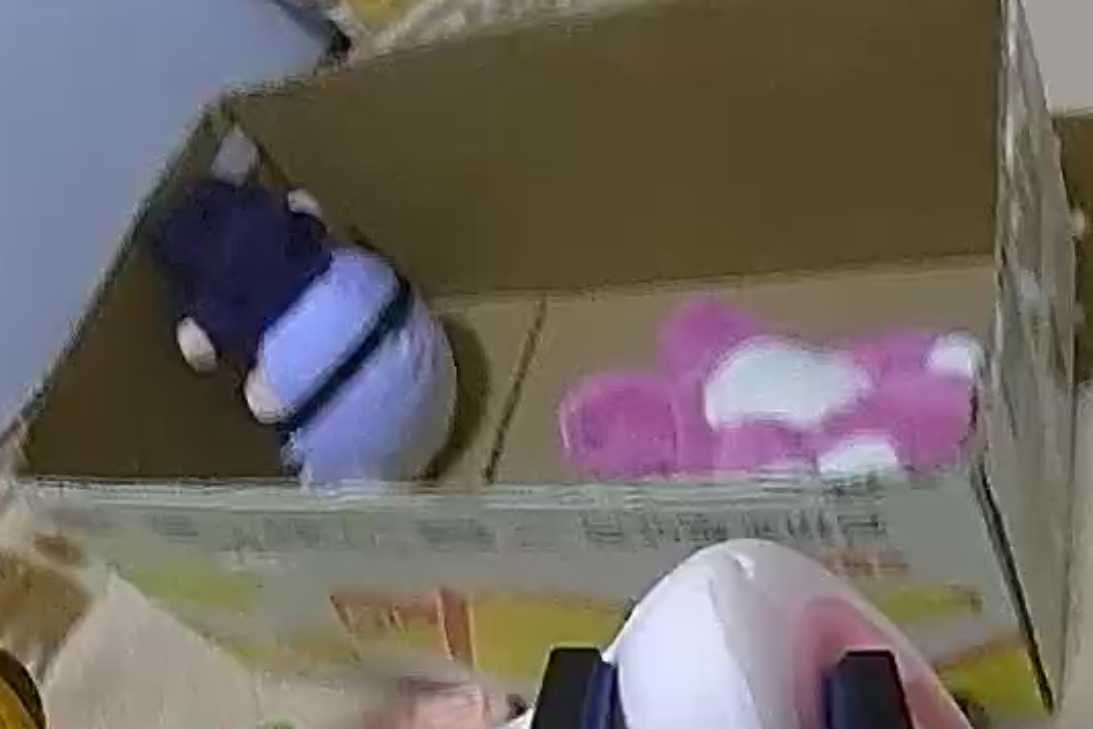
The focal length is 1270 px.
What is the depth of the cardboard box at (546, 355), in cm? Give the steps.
Real size ≈ 16.8 cm
Edge pixels: (535, 680), (558, 19)
Size in pixels = √((558 - 535)² + (680 - 19)²) = 661 px
Distance from the camera = focal length · real size / size in pixels = 1270 · 16.8 / 661 = 32.3 cm
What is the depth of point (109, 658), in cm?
38.8
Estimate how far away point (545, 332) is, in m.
0.405
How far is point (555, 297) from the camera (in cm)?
41.2
